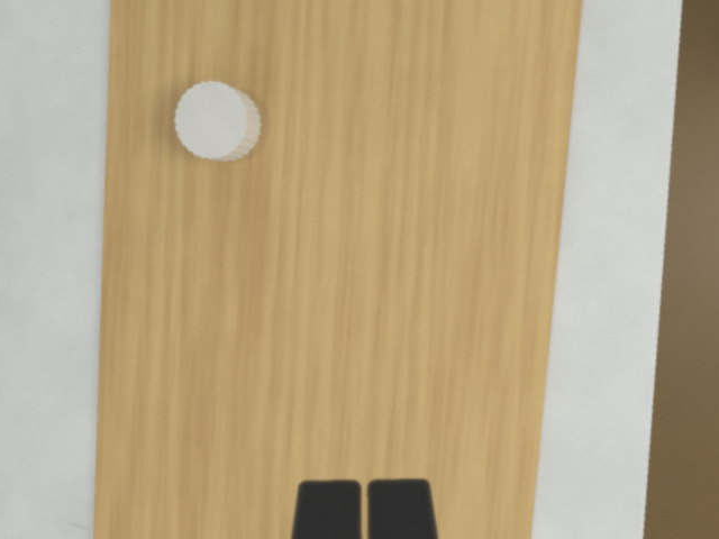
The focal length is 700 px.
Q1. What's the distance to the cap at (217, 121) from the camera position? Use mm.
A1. Close to 294 mm.

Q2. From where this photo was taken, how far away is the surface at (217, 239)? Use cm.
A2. It's 31.6 cm away.

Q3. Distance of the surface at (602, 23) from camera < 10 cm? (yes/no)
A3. no

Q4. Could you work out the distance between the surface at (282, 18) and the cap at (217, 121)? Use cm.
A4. roughly 5.3 cm

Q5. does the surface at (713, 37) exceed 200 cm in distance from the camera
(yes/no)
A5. no

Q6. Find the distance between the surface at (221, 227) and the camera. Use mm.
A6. 315 mm, roughly.

